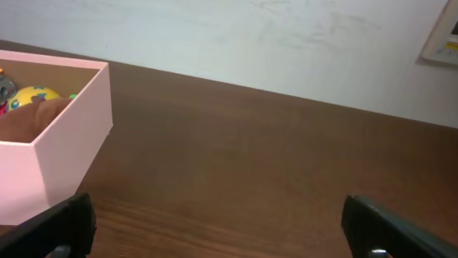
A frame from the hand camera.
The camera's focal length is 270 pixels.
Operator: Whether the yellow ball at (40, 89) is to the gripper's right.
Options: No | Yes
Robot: No
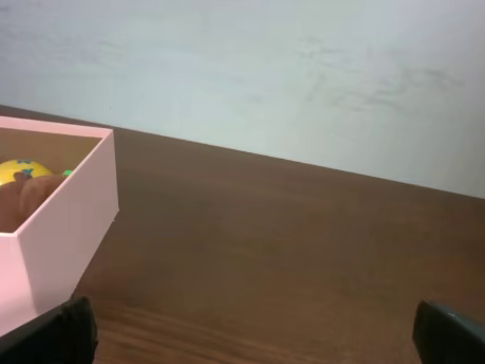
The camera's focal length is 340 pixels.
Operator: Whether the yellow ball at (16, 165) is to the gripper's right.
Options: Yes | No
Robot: No
